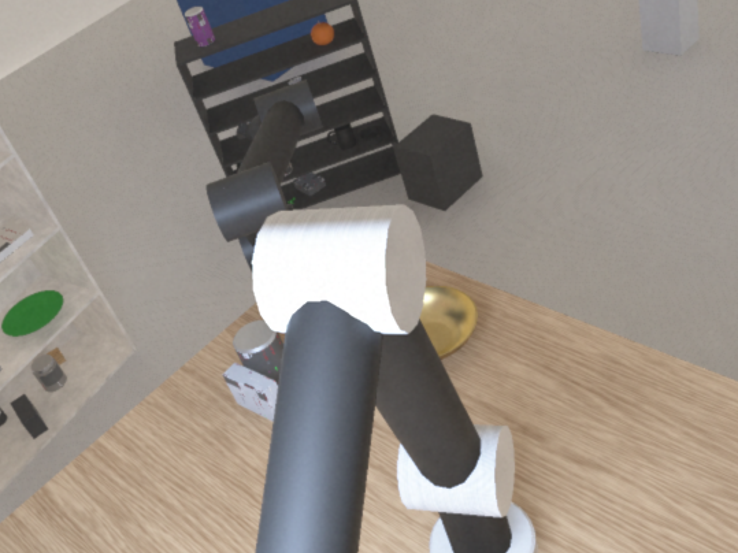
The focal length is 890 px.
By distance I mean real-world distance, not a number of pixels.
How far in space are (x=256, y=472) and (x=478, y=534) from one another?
16.61 inches

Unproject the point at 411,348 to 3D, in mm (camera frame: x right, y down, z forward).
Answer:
(37, 63, 779)

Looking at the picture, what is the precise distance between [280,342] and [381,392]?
2.067 ft

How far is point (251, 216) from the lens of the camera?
133.1 centimetres

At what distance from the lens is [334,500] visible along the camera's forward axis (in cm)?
66.1

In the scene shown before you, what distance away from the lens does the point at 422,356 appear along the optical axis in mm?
800

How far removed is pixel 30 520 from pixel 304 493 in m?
0.915

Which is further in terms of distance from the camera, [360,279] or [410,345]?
[410,345]

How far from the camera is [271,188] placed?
1.323 metres

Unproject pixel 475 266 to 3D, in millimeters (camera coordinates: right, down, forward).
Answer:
(351, -34, 2926)

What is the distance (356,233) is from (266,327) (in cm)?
77.3

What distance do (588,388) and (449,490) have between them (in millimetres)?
401

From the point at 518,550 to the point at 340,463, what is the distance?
0.518m

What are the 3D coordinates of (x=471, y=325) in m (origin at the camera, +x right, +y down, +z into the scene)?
(0.165, 0.078, 1.431)

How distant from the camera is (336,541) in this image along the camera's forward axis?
658mm

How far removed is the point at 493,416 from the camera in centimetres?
131.1

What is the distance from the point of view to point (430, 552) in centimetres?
113.2

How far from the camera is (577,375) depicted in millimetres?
1328

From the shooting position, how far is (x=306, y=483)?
2.160 feet
